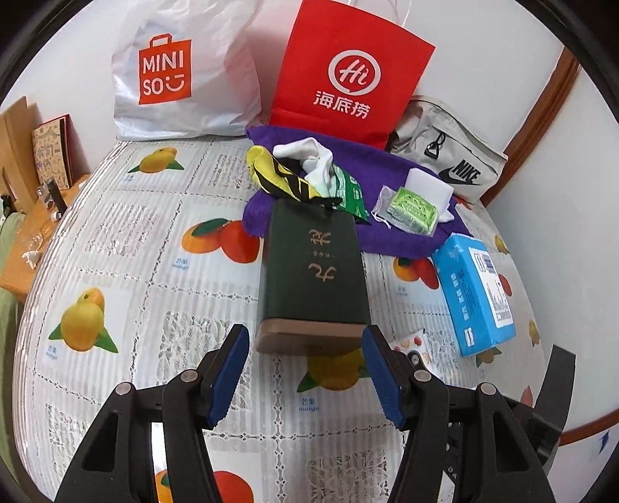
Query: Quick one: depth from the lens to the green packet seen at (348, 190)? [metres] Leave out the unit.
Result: 0.293
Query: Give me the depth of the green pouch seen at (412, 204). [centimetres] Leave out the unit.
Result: 31.0
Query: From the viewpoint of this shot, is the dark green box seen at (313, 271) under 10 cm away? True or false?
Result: False.
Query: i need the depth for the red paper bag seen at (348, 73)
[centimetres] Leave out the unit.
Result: 28.0
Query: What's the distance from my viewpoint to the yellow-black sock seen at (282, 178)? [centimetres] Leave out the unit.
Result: 21.1
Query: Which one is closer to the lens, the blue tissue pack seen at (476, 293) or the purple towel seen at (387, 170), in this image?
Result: blue tissue pack
